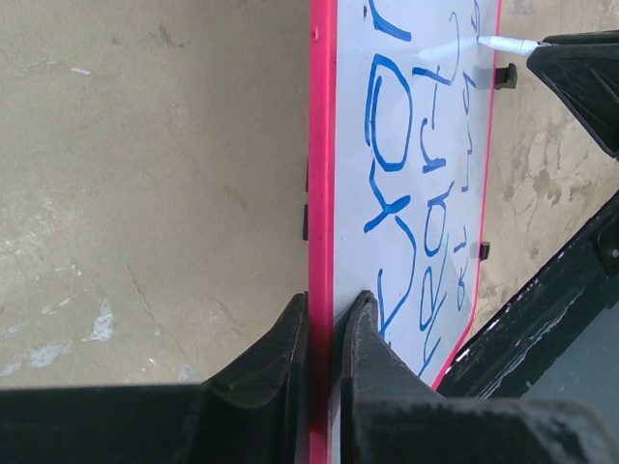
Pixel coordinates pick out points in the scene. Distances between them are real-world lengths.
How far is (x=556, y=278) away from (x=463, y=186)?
25.1 cm

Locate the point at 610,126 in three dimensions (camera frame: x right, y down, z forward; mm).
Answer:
(183, -65, 233)

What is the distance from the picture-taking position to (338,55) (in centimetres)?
10.9

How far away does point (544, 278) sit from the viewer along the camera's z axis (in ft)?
1.403

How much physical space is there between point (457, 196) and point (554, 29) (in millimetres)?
244

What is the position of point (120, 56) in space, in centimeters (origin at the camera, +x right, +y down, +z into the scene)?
(-11.2, -10.5, 26.1)

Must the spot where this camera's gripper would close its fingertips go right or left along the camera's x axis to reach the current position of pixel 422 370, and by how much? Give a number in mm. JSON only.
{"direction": "right", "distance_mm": 54}

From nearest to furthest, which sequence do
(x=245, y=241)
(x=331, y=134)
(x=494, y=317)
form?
(x=331, y=134) → (x=245, y=241) → (x=494, y=317)

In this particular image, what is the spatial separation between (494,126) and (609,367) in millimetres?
381

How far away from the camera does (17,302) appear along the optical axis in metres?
0.271

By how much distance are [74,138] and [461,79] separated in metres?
0.232

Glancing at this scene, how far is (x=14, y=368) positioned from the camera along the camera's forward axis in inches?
10.93

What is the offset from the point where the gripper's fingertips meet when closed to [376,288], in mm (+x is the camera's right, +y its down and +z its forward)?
(17, -5, 4)

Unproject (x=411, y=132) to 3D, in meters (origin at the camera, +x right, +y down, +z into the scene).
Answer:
(0.042, -0.041, 0.168)

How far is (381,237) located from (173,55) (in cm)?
19.8

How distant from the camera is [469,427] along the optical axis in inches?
1.21

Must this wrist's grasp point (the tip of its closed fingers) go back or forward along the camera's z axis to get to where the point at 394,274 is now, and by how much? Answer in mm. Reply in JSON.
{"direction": "forward", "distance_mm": 19}

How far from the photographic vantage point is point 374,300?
0.457 ft

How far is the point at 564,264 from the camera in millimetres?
433

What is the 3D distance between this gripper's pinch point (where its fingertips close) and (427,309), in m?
0.091

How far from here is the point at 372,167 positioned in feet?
0.451

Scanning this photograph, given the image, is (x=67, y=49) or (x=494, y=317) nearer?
(x=67, y=49)

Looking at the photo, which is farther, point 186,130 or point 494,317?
point 494,317

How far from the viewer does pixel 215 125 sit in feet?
0.942

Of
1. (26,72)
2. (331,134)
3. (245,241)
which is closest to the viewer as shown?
(331,134)

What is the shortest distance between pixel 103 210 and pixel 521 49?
282mm

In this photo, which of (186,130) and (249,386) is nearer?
(249,386)
